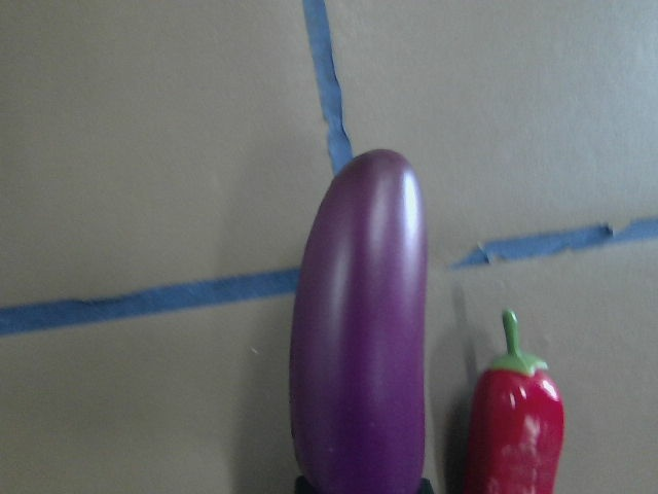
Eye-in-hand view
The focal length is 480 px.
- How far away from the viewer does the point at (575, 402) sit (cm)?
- 21 cm
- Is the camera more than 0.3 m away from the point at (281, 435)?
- no
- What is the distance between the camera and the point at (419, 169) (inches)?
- 8 in
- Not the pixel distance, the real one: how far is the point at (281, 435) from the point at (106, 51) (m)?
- 0.17 m
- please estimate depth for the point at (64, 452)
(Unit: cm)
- 17 cm
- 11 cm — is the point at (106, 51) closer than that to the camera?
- no
